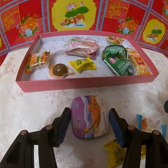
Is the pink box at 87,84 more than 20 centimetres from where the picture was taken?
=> no
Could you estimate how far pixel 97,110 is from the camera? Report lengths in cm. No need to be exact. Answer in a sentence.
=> The camera sees pixel 97,110 at a depth of 11 centimetres.
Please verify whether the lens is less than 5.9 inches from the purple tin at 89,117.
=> yes
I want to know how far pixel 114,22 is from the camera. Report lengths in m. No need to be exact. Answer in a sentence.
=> The range from the camera to pixel 114,22 is 0.21 metres.
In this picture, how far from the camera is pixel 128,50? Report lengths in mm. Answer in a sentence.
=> The distance from the camera to pixel 128,50 is 197 millimetres.
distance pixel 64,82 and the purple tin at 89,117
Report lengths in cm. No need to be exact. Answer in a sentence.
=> The purple tin at 89,117 lies at a distance from pixel 64,82 of about 6 centimetres.
